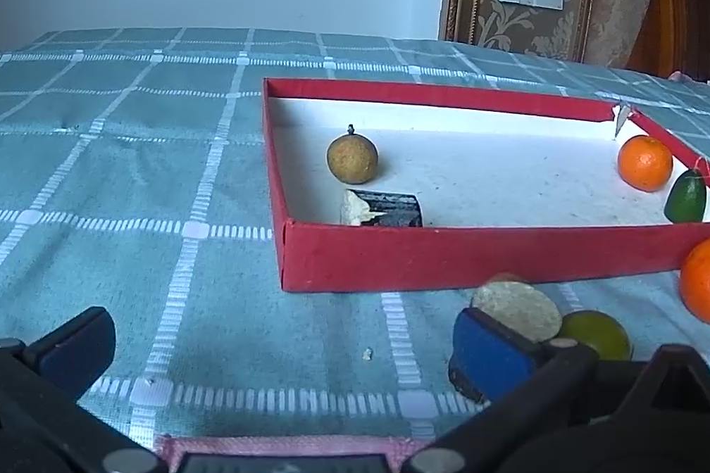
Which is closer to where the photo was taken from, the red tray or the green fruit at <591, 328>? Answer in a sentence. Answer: The nearer one is the green fruit.
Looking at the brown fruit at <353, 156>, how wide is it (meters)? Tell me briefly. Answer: The brown fruit at <353, 156>: about 0.031 meters.
